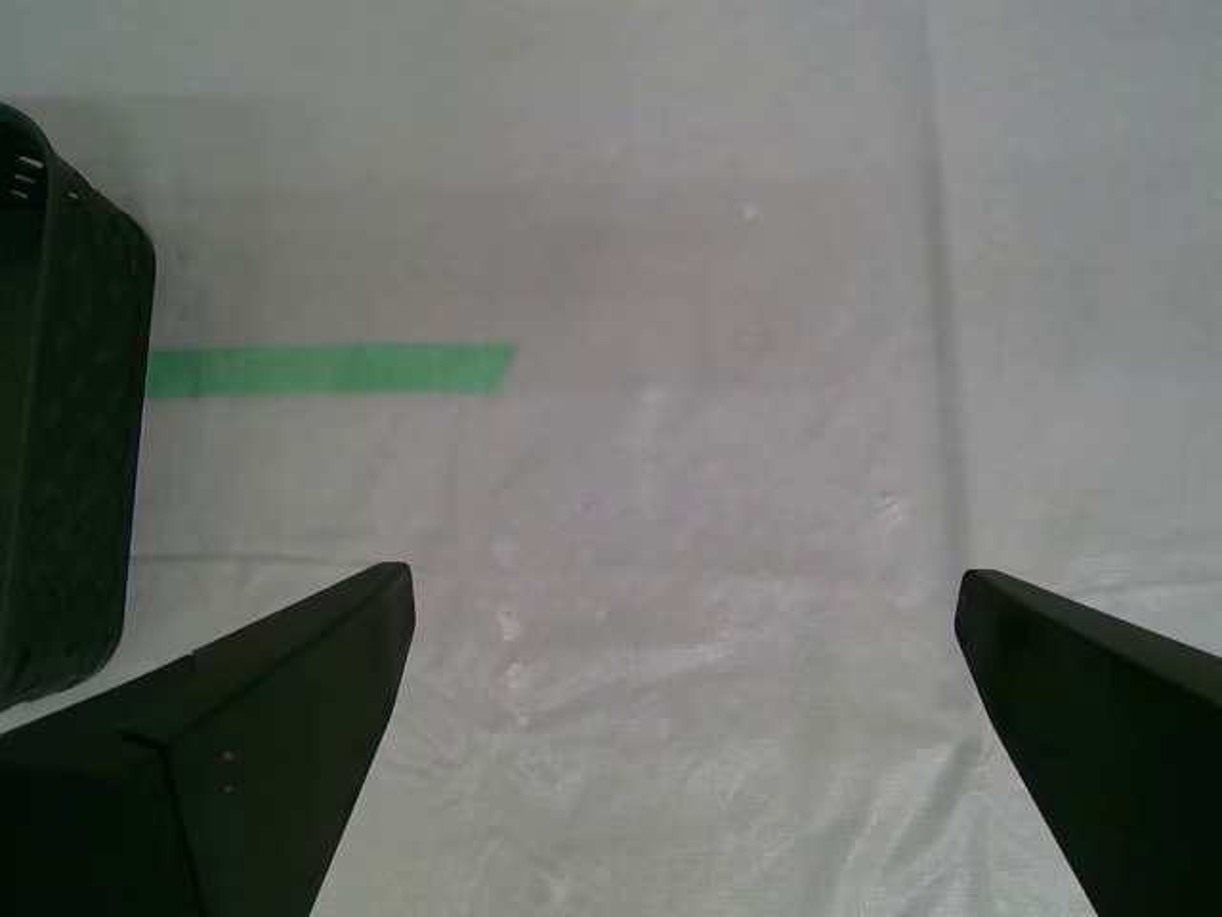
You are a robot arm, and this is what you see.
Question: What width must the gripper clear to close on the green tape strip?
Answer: The green tape strip measures 0.7 in across.

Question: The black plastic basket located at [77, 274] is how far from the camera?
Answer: Relative to the camera, the black plastic basket located at [77, 274] sits at a depth of 9.2 in.

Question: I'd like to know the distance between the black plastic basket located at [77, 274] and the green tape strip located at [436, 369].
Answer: The distance of the black plastic basket located at [77, 274] from the green tape strip located at [436, 369] is about 4.6 in.

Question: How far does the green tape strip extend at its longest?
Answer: The actual length of the green tape strip is close to 5.4 in.

